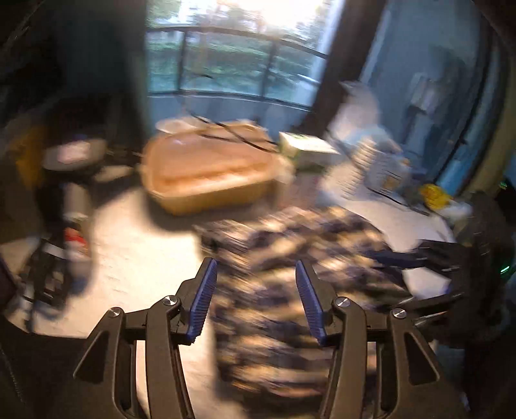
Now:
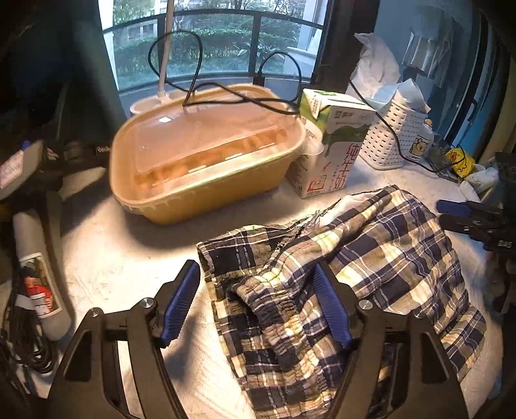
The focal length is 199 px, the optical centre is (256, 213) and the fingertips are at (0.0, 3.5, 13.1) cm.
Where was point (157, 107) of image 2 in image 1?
[181, 131]
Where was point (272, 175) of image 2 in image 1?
[254, 192]
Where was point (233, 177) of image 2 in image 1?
[227, 190]
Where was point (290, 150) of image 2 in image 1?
[268, 177]
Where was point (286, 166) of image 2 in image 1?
[265, 188]
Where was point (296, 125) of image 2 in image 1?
[275, 161]
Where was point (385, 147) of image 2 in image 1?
[355, 181]
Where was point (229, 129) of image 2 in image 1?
[229, 158]
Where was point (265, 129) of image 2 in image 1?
[253, 162]
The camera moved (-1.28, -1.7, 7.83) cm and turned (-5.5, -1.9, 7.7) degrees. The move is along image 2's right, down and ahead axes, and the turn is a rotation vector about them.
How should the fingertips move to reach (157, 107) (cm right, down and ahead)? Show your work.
Match in image 1: (181, 131)
Lens distortion: too large to triangulate
Estimated depth ~ 15.8 cm
Right of the camera ~ -9.7 cm
Down from the camera ~ -10.5 cm
From the fingertips = (right, down, depth) - fingertips = (-9.7, -10.5, 15.8) - (0.0, 3.5, 13.1) = (-9.7, -14.0, 2.7) cm
Would the fingertips close on that exact spot? no
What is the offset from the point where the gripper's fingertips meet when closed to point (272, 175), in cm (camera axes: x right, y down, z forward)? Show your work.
Match in image 1: (254, 192)
Lens distortion: small
With the camera's turn undone = (254, 192) rotated by (5.5, 1.9, -7.7) degrees = (256, 173)
Shift in x = 256 - 272 = -16 px
Pixels from centre = 256 - 256 = 0 px
Depth = (focal length * move right - pixels from centre * move ahead) / shift = (199 * (-1.28) - 0 * 7.83) / (-16) = (-254.72 - 0) / (-16) = -254.72 / (-16) = 15.9 cm
Right of the camera = (x - centre x) * depth / focal length = (272 - 256) * 15.9 / 199 = 1.3 cm
Down from the camera = (y - centre y) * depth / focal length = (175 - 213) * 15.9 / 199 = -3.0 cm
From the fingertips = (right, down, depth) - fingertips = (1.3, -3.0, 15.9) - (0.0, 3.5, 13.1) = (1.3, -6.5, 2.8) cm
Would the fingertips close on that exact spot? no
